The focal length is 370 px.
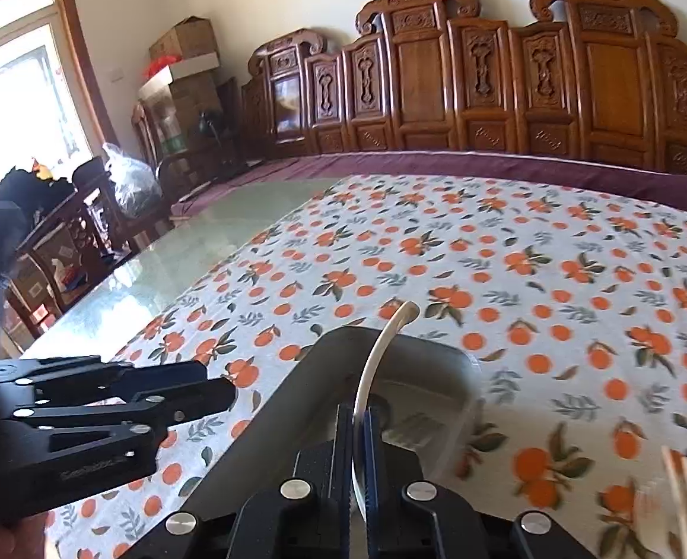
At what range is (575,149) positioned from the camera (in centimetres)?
97.1

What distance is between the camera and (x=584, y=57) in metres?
0.828

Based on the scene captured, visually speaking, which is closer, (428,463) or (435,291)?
(428,463)

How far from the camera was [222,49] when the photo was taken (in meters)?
1.785

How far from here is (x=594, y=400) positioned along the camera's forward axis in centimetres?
21.5

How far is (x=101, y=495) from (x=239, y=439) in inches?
7.53

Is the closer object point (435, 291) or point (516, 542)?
point (516, 542)

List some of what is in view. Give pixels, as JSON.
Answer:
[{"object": "white ladle-shaped spoon", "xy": [368, 373]}]

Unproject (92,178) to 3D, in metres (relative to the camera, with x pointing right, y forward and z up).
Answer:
(-0.873, 1.026, 0.383)

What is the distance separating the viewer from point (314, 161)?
60.08 inches

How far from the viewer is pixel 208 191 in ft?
5.087

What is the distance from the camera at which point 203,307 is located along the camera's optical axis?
0.470m

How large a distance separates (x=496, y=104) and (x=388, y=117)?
1.458ft

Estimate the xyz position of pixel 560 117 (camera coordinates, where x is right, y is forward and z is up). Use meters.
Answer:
(0.696, 0.965, 0.560)

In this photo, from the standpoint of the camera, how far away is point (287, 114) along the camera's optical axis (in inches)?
66.67

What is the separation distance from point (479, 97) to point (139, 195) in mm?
1608

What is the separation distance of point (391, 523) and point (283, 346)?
30.2 centimetres

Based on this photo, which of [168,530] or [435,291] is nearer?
[168,530]
